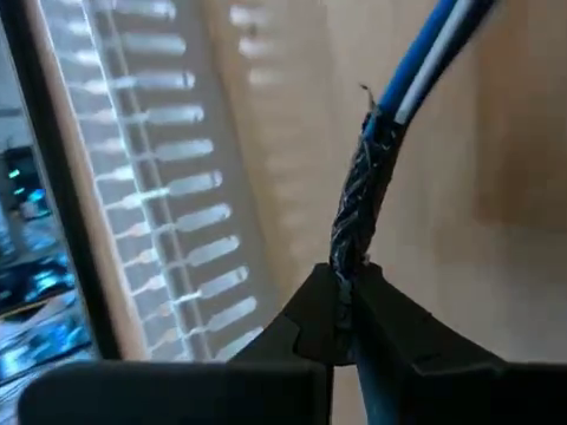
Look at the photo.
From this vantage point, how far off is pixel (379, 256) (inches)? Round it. Around 6 in.
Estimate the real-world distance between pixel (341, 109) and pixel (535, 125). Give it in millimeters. ~63 mm
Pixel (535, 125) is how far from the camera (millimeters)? About 95 mm.
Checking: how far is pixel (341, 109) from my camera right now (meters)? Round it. Depth: 0.14 m.
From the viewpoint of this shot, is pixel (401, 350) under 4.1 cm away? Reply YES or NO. NO
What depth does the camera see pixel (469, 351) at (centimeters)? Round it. It's 6 cm away.
